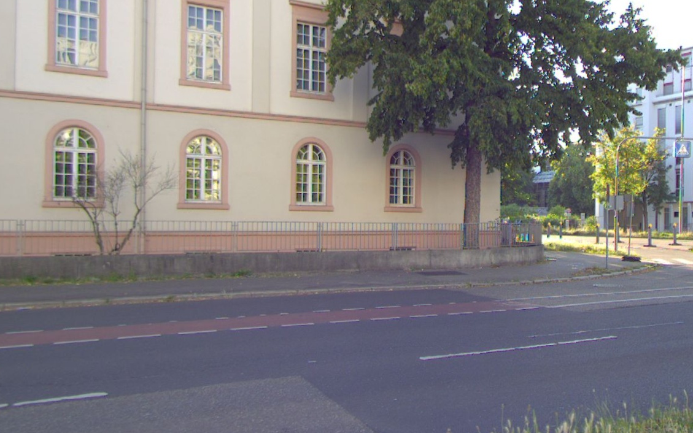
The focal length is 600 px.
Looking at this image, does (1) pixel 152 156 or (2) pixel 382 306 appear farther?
(1) pixel 152 156

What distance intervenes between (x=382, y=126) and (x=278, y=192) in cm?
421

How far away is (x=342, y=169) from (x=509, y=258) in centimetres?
665

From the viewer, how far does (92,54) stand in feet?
63.8

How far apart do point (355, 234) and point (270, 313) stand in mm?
12114

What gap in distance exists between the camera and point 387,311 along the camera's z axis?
1008 cm

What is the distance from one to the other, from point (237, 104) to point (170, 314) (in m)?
11.6

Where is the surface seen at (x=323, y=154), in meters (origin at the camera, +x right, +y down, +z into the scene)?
(-0.77, -2.10, 21.76)

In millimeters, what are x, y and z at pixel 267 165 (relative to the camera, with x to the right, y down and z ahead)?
(-2552, -1650, 20994)

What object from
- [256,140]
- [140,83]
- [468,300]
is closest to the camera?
[468,300]

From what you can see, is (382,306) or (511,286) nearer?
(382,306)

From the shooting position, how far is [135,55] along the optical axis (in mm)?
19651

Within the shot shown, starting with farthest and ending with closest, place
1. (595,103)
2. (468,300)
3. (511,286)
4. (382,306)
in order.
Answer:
(595,103) → (511,286) → (468,300) → (382,306)

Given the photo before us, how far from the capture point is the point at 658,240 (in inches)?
1536

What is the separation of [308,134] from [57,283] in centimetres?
985

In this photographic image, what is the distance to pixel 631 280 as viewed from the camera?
15025 mm

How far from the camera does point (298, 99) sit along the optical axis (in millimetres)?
21477

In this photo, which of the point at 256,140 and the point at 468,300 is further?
the point at 256,140

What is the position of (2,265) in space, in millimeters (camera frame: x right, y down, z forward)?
(-7521, 1039, 14782)

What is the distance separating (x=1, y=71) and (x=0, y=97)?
0.70 meters

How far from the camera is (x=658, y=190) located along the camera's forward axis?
6411cm

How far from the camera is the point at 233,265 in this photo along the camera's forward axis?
16.5 meters

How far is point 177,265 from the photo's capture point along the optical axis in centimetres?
1604
